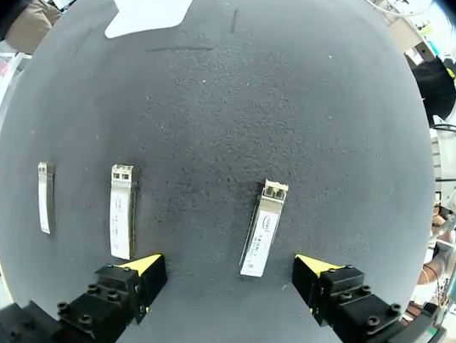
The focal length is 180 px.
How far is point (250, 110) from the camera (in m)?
0.104
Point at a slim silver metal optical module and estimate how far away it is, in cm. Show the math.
Location: (267, 211)
Endpoints: (250, 225), (275, 233)
Span in the image = √((275 − 250)² + (233 − 225)²) = 26 px
Real span ≈ 1.5 cm
Depth = focal length × real span / span in the image = 180 × 1.5 / 26 = 10.4 cm
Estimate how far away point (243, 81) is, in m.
0.104
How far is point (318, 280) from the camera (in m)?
0.064
